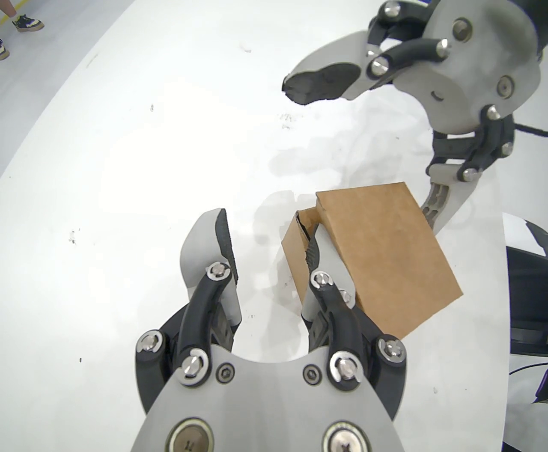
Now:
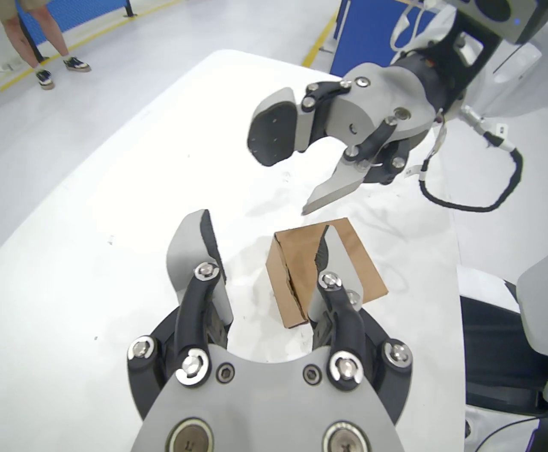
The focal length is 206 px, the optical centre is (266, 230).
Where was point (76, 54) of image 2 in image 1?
[25, 12]
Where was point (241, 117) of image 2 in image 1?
[216, 43]
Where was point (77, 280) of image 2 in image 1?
[44, 293]
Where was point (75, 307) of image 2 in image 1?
[50, 326]
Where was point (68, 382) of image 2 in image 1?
[63, 410]
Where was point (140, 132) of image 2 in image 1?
[86, 85]
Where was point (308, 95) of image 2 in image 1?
moved
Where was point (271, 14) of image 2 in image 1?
out of view
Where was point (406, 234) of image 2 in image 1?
hidden
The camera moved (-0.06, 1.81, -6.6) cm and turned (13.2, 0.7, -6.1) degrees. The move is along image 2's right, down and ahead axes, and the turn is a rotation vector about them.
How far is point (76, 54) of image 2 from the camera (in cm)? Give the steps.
Same point in image 1: (25, 12)
Lens distortion: too large to triangulate
Depth ≈ 180.6 cm
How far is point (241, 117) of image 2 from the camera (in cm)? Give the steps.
Same point in image 1: (216, 43)
Lens distortion: too large to triangulate
Depth ≈ 40.5 cm
